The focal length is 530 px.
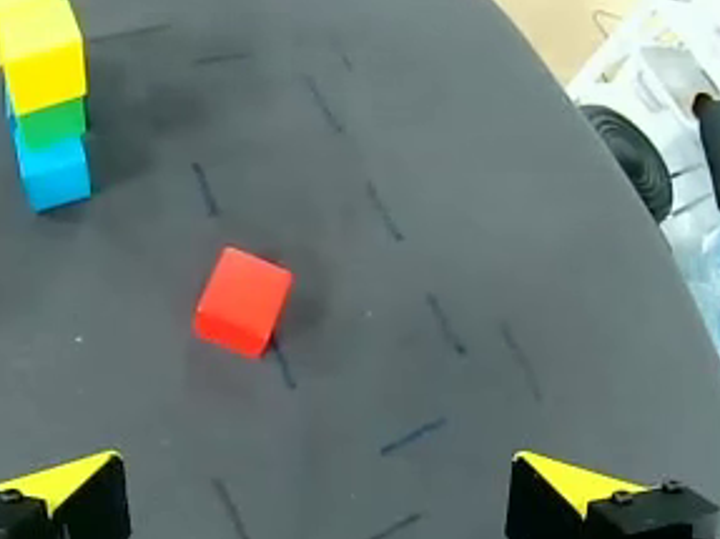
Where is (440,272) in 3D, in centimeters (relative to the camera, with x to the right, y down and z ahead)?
(4.1, 0.1, 27.2)

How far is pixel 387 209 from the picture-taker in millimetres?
278

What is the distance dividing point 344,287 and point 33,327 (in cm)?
14.4

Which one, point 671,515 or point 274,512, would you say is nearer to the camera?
point 671,515

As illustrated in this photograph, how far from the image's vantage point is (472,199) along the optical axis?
11.84 inches

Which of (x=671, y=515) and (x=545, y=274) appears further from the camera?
(x=545, y=274)

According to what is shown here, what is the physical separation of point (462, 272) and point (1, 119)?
0.858 feet

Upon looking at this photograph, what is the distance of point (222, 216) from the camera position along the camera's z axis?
0.24 metres

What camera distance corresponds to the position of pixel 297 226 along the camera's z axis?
0.841 ft

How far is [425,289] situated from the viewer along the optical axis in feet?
0.87

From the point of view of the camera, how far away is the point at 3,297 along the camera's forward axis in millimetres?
194

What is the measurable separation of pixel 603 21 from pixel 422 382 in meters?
2.36

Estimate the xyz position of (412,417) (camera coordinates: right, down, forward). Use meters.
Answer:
(0.024, 0.067, 0.234)

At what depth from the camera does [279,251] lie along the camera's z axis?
0.812 ft

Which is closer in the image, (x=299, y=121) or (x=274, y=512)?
(x=274, y=512)

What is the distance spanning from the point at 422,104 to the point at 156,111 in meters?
0.16

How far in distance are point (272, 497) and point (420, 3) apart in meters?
0.36

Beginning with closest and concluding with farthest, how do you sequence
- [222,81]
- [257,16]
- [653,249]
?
[222,81] < [257,16] < [653,249]

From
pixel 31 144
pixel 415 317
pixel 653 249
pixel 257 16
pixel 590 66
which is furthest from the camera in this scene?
pixel 590 66

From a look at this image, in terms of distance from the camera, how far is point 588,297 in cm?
30.0

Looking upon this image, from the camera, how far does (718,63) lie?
105.2 cm

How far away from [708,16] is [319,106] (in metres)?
1.30

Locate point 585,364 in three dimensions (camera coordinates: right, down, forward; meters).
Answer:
(0.128, 0.053, 0.279)
